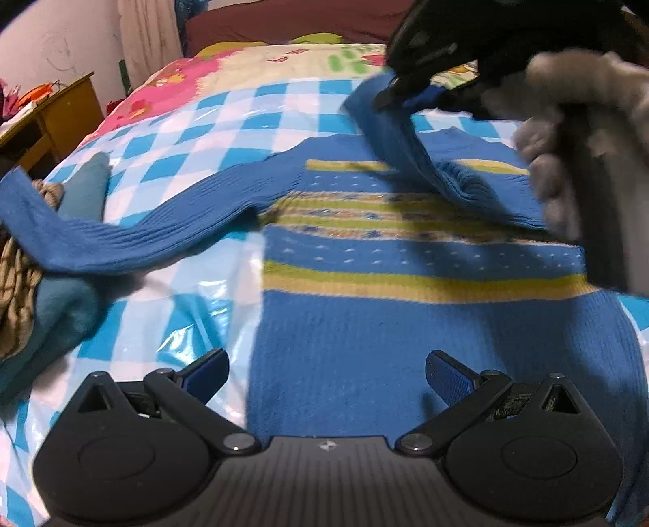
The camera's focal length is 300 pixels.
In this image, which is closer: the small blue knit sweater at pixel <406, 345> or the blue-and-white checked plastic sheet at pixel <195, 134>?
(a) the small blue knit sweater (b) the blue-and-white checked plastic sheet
(a) the small blue knit sweater
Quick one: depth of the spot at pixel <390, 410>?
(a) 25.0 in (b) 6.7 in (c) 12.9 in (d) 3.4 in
(b) 6.7 in
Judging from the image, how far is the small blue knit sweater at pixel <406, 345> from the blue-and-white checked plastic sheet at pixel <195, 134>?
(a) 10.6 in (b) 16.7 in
(b) 16.7 in
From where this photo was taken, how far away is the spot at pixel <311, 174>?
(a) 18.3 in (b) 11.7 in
(b) 11.7 in
